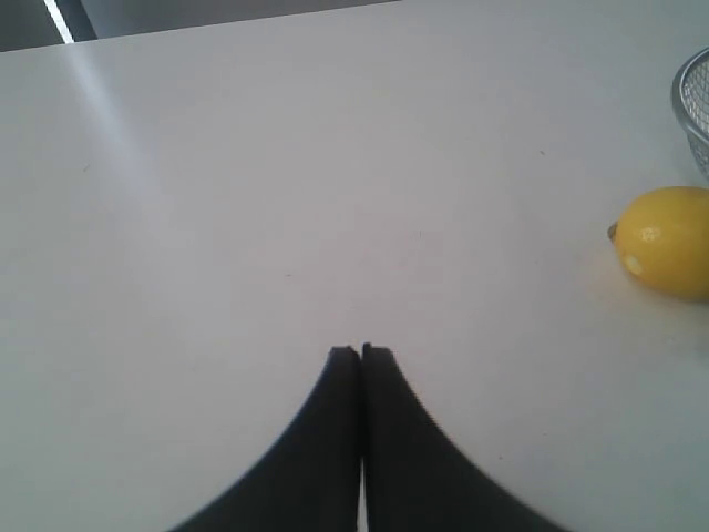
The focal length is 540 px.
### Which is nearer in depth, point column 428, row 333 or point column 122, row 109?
point column 428, row 333

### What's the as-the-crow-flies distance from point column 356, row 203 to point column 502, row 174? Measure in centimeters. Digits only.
10.4

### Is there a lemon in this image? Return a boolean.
True

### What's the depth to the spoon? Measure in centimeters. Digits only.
Spoon not found

